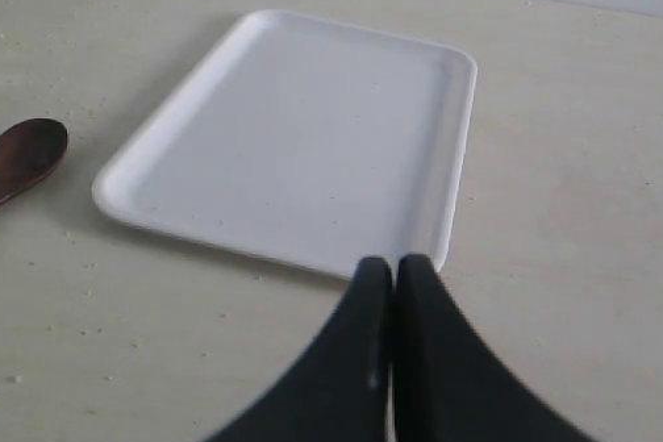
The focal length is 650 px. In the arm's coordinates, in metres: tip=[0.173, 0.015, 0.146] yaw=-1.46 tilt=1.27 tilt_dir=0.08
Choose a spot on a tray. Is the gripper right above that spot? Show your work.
Tray: at (299, 132)
Where the gripper would land: below the image
Error right in the image: about -0.043 m
Error up in the image: about 0.262 m
Image right, in the arm's axes = (cos(yaw), sin(yaw)) = (cos(-1.46), sin(-1.46)) = (0.111, -0.994)
Image up, in the arm's axes = (-sin(yaw), cos(yaw)) = (0.994, 0.111)
Move = error right * image right + error up * image up = -0.043 * (0.111, -0.994) + 0.262 * (0.994, 0.111) = (0.256, 0.072) m
New position = tip + move = (0.173, 0.015) + (0.256, 0.072) = (0.429, 0.087) m
Distance to move = sqrt(0.256^2 + 0.072^2) = 0.266 m
Lined up (within 0.02 m)? 0.266 >= 0.02, so no
